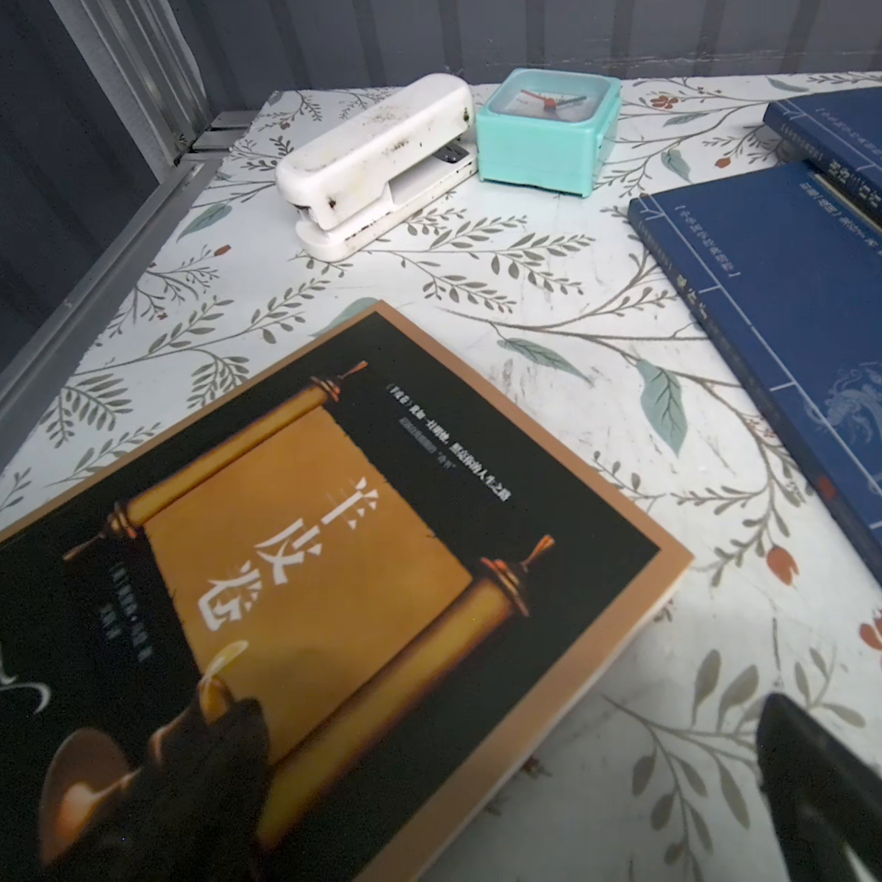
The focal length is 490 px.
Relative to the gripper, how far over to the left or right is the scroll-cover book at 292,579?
0.055 m to the left.
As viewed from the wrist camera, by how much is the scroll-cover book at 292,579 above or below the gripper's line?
0.002 m up.
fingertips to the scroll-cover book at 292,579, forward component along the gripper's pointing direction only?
Around 0.035 m.
